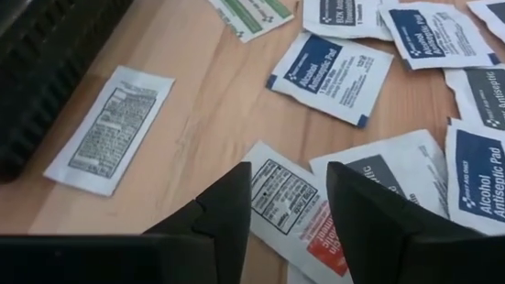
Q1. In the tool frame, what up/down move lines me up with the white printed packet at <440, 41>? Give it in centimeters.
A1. Up by 4.4 centimeters

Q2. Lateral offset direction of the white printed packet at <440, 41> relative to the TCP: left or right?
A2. Right

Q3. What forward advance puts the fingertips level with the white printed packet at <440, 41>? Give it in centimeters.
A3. ~6.6 centimeters

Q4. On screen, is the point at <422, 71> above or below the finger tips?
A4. Above

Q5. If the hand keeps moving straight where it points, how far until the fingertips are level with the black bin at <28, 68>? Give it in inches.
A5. ~0.6 inches

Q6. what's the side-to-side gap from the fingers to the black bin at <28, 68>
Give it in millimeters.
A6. Left by 98 millimeters

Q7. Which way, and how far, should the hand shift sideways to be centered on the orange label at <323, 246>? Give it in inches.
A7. Right by 0.5 inches

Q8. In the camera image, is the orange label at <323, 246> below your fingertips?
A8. Yes

